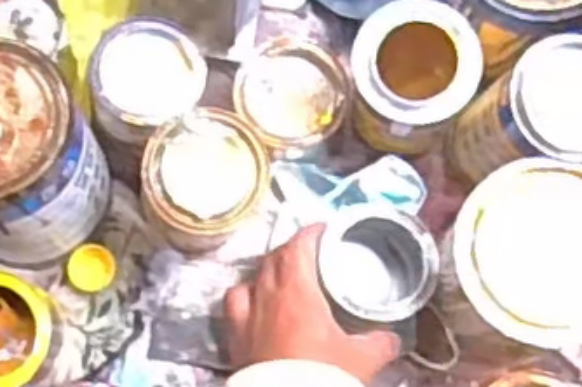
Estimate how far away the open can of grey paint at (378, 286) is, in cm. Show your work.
Edges: (403, 211), (404, 350)
Actual size ~ 8.8 cm
Size in the image = sqrt((404 - 403)**2 + (350 - 211)**2) = 139 px
Focal length ~ 1060 px
Distance from the camera = focal length * actual size / size in the image = 1060 * 8.8 / 139 = 67.1 cm
